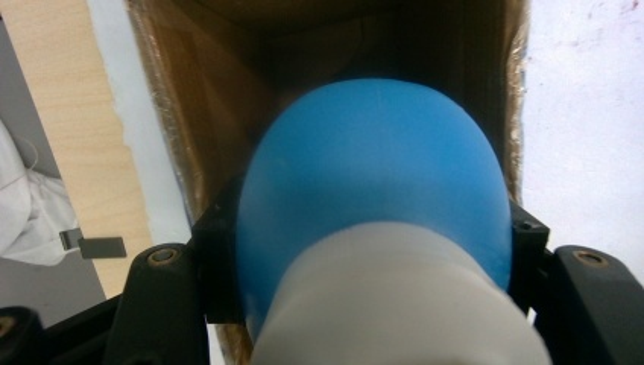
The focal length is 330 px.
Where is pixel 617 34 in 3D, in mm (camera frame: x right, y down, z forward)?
(201, -100, 222)

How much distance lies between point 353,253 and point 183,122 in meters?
0.07

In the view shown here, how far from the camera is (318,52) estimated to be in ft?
0.77

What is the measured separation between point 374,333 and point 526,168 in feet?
0.83

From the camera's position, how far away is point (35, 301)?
113.8 cm

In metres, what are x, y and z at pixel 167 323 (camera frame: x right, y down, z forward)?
(-0.028, 0.026, 0.061)

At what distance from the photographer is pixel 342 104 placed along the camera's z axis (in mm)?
83

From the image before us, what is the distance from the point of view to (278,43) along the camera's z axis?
0.23 metres

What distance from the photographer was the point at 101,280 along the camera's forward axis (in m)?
0.32

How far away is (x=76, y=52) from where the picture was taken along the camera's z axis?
258 millimetres

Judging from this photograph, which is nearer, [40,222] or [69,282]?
[40,222]

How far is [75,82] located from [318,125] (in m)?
0.28

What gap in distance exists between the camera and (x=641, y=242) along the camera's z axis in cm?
25.9

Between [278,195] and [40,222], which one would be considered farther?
[40,222]

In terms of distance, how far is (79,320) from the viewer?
0.241 feet

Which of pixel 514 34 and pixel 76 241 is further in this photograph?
pixel 76 241

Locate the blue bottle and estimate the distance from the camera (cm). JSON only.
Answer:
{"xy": [372, 206], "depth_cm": 7.4}

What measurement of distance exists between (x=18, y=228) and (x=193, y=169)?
3.988 ft
